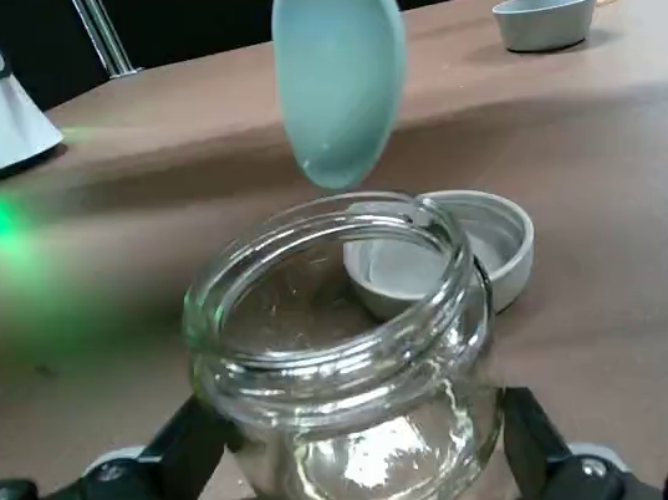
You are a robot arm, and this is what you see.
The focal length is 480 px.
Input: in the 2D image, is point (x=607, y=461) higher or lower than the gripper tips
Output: lower
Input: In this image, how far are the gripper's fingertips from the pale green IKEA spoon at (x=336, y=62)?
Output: 142 millimeters
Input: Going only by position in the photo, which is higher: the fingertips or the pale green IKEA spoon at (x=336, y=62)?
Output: the pale green IKEA spoon at (x=336, y=62)
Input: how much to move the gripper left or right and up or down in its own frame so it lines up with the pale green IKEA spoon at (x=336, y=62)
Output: left: 18 millimeters / up: 120 millimeters
